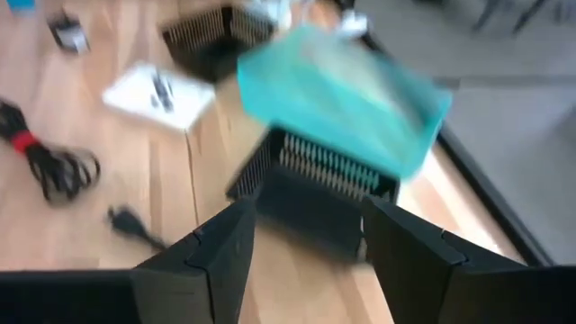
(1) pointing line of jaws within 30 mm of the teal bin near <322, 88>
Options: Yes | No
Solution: No
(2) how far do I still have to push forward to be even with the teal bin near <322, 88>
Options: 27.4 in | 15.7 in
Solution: 15.7 in
